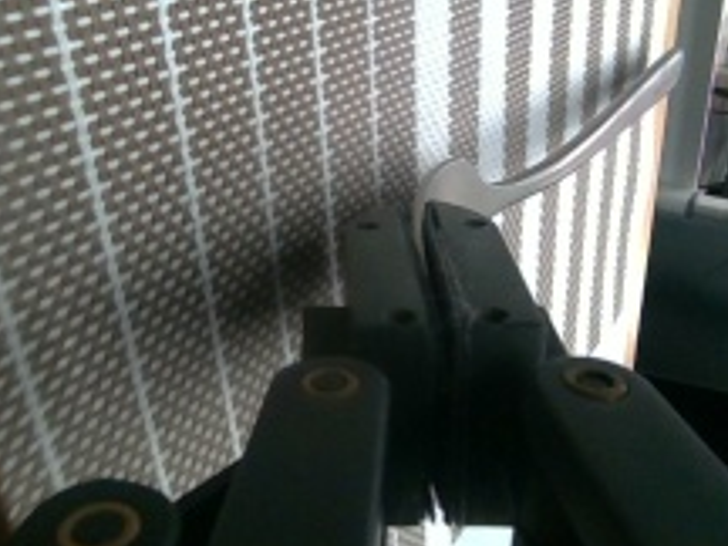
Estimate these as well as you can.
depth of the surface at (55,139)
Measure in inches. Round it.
Approximately 3 in.
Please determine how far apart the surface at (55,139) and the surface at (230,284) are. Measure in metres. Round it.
They're about 0.03 m apart.
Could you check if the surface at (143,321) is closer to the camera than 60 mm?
No
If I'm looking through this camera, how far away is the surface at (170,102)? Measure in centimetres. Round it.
Around 8 cm.
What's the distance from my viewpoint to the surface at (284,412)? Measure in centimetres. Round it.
It's 7 cm away.
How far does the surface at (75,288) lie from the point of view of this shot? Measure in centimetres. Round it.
8 cm, roughly.
